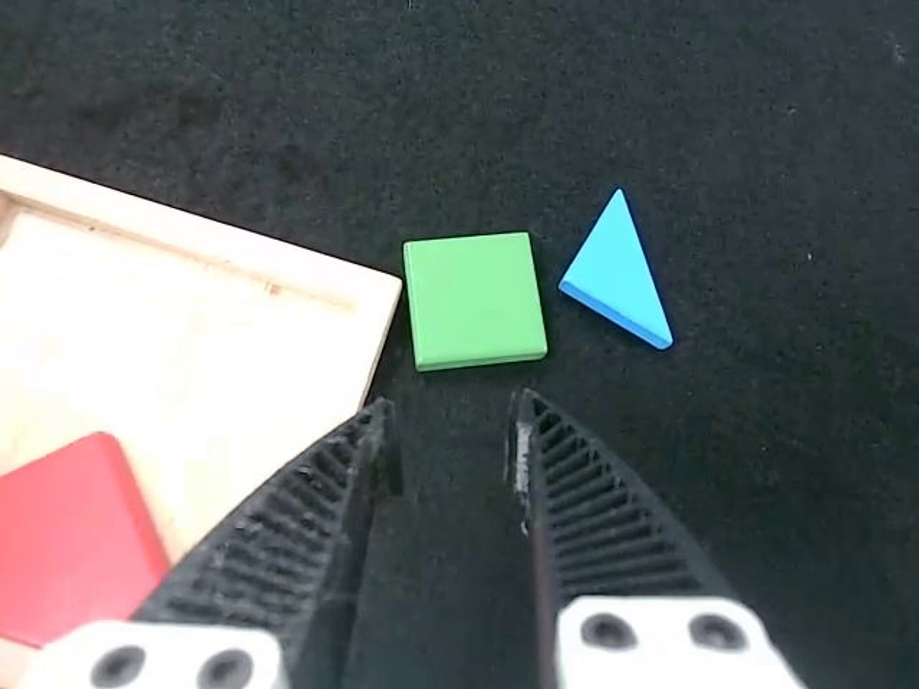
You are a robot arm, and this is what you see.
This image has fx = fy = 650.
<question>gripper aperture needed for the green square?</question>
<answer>35 millimetres</answer>
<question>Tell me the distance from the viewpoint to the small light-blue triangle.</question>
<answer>181 millimetres</answer>
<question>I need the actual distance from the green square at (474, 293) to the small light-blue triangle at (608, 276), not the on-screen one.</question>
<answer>38 millimetres</answer>
